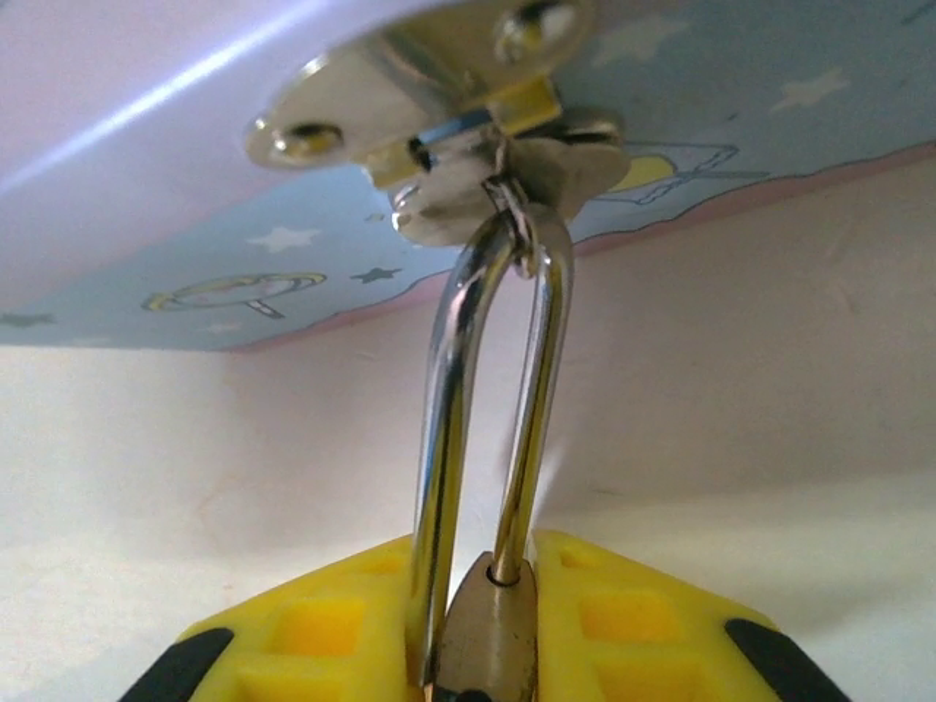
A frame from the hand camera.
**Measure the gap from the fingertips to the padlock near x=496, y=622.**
About 0.8 inches.

